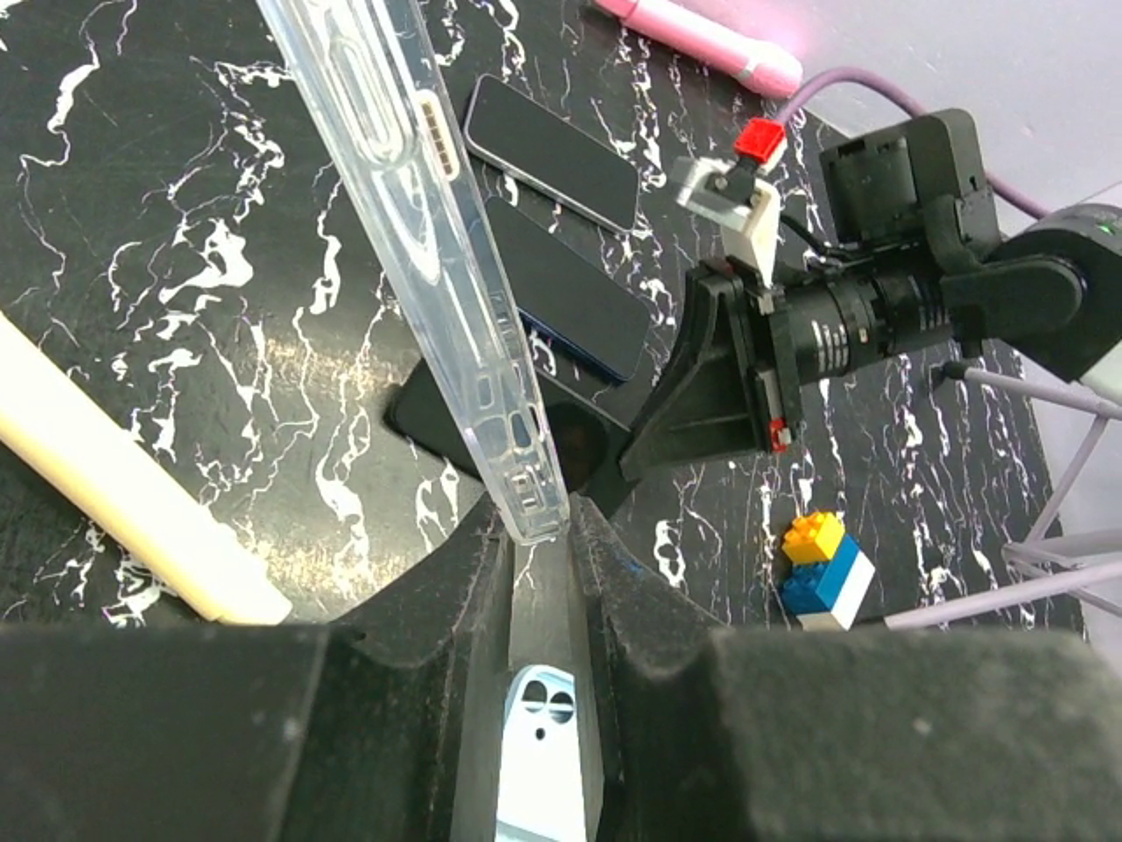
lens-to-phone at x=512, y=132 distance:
489 millimetres.
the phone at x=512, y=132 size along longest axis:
145 millimetres.
